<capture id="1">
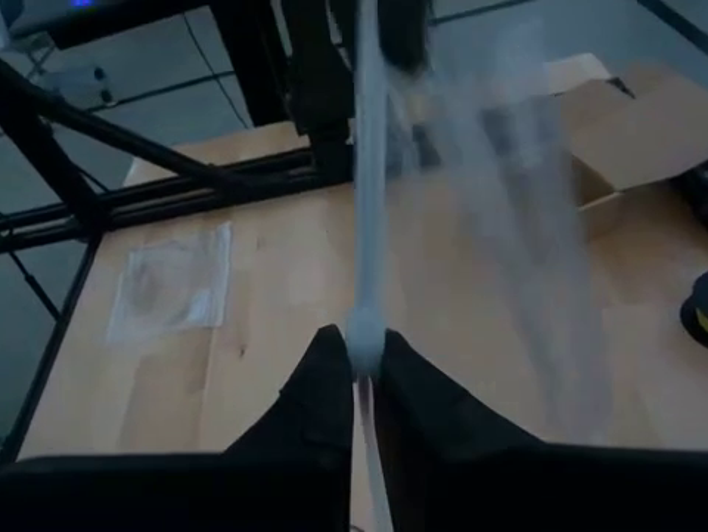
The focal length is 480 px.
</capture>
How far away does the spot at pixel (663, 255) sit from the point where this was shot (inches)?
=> 19.2
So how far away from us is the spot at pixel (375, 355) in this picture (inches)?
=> 3.5
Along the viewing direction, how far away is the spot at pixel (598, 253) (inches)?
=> 19.8
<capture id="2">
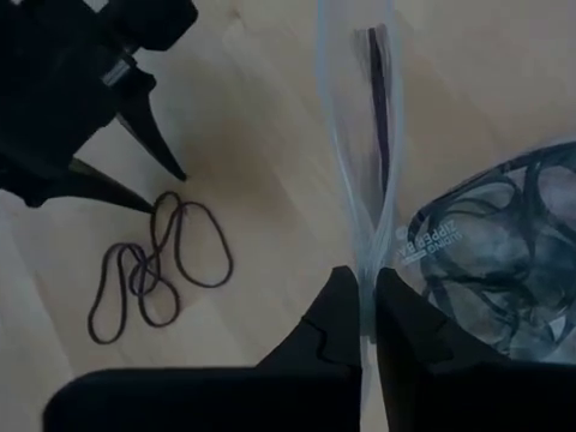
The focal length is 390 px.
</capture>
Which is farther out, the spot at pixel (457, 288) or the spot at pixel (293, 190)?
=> spot at pixel (293, 190)
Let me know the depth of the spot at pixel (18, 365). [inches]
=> 12.9
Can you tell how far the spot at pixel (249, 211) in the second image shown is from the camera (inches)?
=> 10.8
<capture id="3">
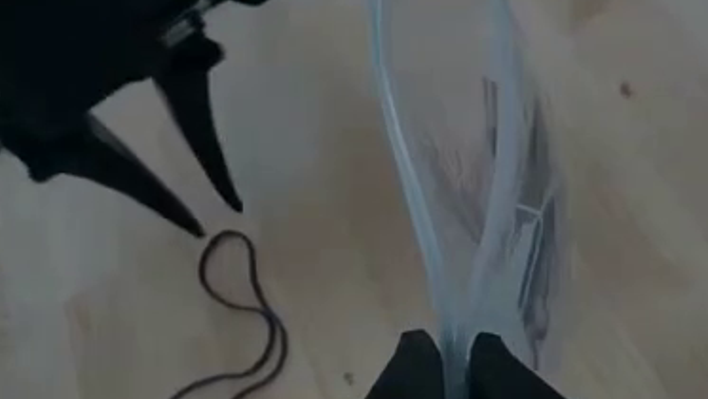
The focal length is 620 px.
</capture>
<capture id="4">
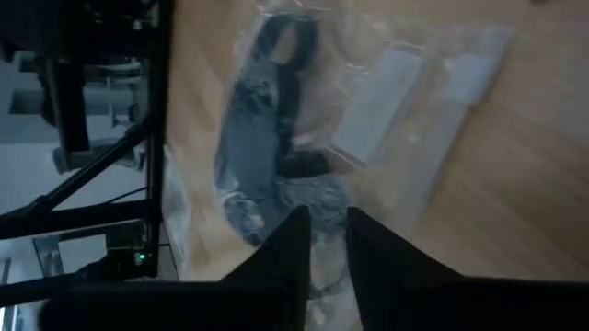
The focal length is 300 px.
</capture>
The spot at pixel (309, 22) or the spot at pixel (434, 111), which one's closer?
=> spot at pixel (434, 111)
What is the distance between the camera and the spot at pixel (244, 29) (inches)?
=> 9.5
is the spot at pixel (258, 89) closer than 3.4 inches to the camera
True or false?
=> false
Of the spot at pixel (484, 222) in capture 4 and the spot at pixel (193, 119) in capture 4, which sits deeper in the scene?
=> spot at pixel (193, 119) in capture 4
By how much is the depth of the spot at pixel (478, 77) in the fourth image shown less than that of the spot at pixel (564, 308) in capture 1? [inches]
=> 14.5
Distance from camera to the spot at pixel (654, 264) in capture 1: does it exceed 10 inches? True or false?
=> true
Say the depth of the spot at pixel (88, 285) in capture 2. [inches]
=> 12.3
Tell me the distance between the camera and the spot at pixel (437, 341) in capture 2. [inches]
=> 2.4
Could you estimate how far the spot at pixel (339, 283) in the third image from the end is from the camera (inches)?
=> 3.5
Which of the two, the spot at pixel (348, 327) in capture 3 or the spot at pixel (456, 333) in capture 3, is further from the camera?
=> spot at pixel (348, 327) in capture 3
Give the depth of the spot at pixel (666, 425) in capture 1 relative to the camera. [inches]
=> 15.3
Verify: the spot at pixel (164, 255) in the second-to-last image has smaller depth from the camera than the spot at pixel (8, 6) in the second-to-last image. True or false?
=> false
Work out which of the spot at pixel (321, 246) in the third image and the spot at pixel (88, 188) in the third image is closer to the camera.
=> spot at pixel (321, 246) in the third image
